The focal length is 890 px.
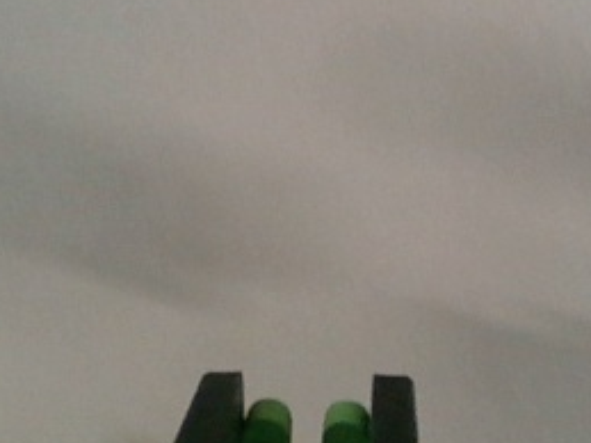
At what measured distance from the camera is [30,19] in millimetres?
230

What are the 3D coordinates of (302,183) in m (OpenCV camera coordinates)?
(0.002, -0.010, 0.235)

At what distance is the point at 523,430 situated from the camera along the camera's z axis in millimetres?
248

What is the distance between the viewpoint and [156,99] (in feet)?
0.763

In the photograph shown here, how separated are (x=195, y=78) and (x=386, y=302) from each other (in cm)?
7.9

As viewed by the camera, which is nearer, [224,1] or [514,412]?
[224,1]

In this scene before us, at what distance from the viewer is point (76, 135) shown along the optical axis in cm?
23.8

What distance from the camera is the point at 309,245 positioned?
0.786 feet

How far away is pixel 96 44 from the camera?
230 mm

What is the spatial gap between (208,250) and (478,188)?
0.243ft

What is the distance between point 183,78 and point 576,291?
0.118 m

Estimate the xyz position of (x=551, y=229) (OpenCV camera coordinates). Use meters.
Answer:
(0.067, 0.002, 0.230)

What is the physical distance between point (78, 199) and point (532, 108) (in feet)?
0.403

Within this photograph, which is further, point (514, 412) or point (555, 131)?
point (514, 412)

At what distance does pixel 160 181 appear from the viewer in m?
0.239

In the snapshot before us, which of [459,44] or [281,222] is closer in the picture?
[459,44]

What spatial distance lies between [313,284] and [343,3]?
0.076 meters

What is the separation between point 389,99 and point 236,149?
42 mm

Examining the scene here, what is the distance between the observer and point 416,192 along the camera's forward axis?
0.232 metres

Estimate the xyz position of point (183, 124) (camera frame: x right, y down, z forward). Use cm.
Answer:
(-2.9, -2.6, 23.4)

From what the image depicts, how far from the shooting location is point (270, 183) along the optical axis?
236 mm
